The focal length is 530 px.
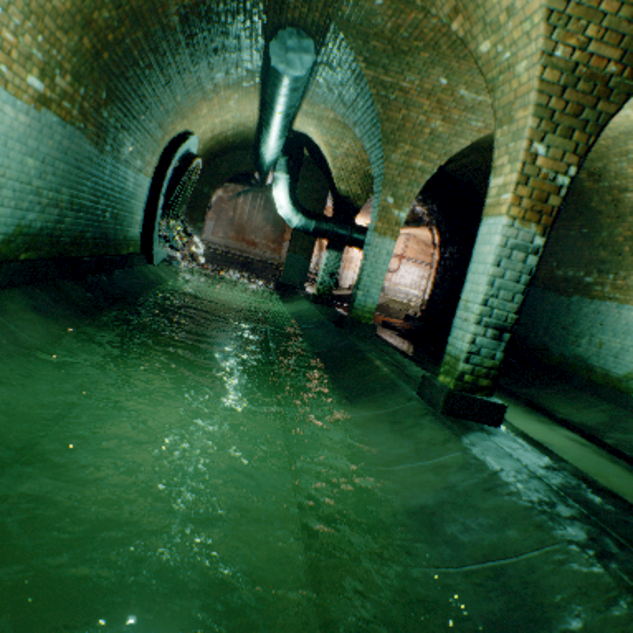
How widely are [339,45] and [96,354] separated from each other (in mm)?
5961

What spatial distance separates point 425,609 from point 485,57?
4929 mm

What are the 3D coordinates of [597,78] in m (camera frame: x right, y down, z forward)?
(2.31, -1.96, 4.55)

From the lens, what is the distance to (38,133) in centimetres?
551

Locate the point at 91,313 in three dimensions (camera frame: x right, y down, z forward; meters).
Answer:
(-2.83, -0.03, 6.52)

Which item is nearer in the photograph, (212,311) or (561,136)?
(561,136)

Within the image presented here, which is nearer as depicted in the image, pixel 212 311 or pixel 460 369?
pixel 460 369

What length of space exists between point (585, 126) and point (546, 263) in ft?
29.7

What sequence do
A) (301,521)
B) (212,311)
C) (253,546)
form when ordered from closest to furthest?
1. (253,546)
2. (301,521)
3. (212,311)

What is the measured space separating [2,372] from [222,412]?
1819 millimetres

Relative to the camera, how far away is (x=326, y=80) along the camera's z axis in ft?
31.9

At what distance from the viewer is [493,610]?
7.80ft

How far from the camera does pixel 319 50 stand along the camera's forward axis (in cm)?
866

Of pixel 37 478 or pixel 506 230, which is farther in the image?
pixel 506 230

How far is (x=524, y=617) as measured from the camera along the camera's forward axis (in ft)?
7.61

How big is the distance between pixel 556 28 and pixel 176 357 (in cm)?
495

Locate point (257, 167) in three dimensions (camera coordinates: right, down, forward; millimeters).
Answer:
(-2053, -4993, 17951)

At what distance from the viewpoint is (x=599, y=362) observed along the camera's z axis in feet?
34.7

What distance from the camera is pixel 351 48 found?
26.2 ft

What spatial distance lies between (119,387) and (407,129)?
21.8 feet

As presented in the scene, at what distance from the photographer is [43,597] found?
1976 mm

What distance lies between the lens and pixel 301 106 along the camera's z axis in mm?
12102

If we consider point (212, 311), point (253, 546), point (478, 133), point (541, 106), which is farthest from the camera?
point (212, 311)
